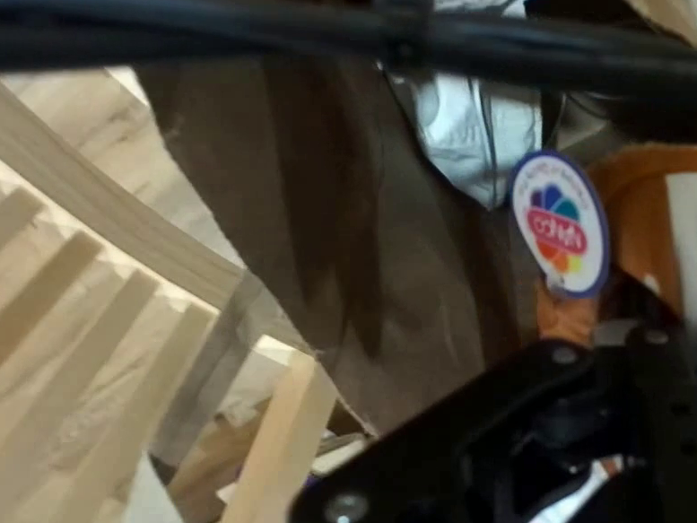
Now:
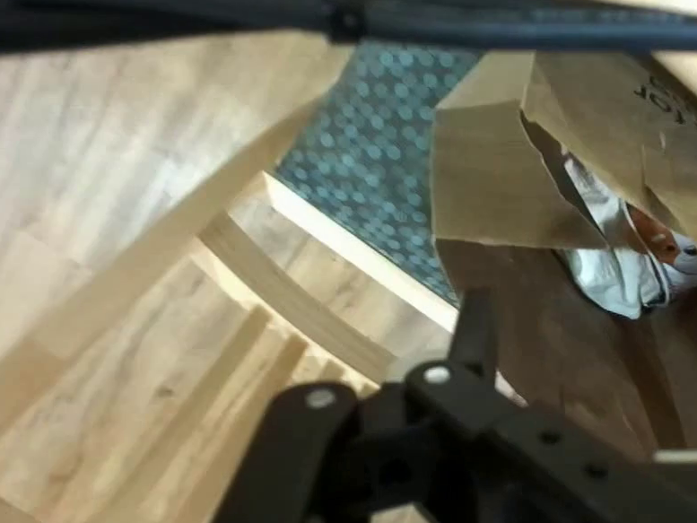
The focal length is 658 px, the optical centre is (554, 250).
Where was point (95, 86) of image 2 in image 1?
out of view
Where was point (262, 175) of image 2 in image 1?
out of view
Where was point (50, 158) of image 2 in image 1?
out of view
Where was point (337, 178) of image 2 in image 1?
out of view
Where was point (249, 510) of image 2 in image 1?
on the gripper
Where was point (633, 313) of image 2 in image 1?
[491, 197]
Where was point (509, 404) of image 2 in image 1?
on the gripper
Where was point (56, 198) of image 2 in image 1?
out of view
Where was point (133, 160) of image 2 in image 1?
out of view
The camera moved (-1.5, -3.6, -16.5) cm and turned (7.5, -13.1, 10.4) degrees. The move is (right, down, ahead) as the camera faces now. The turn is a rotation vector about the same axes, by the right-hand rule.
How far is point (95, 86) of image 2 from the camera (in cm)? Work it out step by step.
Same point in image 1: out of view, so can't triangulate
Estimated depth ≈ 110.2 cm
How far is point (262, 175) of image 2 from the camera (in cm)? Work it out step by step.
Same point in image 1: out of view, so can't triangulate
Estimated depth ≈ 71.1 cm
